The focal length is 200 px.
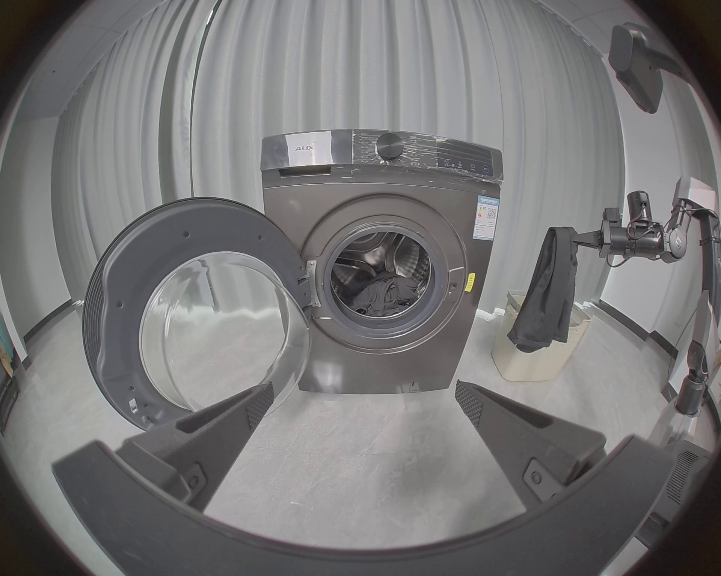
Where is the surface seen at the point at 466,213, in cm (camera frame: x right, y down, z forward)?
(25.9, -18.0, 42.4)

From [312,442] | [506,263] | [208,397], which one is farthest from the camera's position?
[506,263]

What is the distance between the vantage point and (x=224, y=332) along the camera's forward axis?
98.4cm

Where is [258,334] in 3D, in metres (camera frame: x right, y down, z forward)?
(-0.563, 0.264, 0.992)

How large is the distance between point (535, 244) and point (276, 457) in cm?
171.3

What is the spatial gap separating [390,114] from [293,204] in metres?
0.766

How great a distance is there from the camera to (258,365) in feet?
2.594

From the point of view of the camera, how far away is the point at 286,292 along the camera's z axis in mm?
340

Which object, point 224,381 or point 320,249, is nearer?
point 320,249

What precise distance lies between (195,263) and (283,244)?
0.570 ft

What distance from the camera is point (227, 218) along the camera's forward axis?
25.7cm

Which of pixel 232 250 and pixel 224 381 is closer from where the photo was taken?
pixel 232 250

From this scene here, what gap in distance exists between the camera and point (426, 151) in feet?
1.203

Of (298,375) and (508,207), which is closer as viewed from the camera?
(298,375)

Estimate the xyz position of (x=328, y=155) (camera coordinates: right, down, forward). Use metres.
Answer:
(-0.069, -0.283, 0.370)

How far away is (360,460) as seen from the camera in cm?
46.5

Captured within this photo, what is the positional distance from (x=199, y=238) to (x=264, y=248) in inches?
4.75

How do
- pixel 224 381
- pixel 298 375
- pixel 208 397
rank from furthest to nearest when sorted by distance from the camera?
pixel 224 381 > pixel 208 397 > pixel 298 375

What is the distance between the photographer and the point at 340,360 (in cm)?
60.6

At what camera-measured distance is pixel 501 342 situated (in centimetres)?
76.8

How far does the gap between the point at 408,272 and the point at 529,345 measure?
1.599ft

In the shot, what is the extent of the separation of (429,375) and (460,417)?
0.204m

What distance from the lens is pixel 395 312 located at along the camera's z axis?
64.6cm
